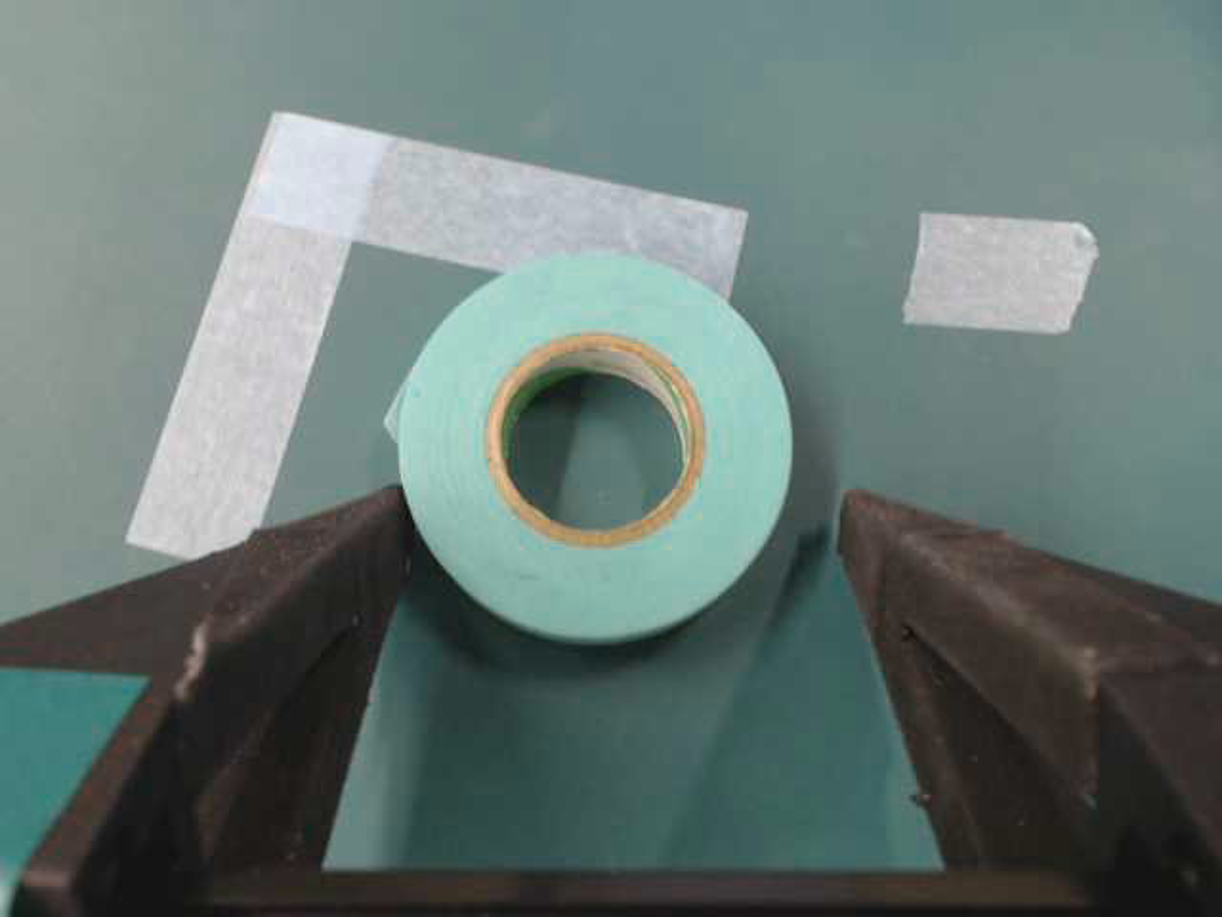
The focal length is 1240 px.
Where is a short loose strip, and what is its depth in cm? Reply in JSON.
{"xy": [1001, 272], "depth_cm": 18.6}
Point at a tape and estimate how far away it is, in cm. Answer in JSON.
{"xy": [594, 444], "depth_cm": 18.0}
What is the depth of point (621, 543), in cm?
16.4
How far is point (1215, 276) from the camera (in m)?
0.19
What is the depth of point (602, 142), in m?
0.19
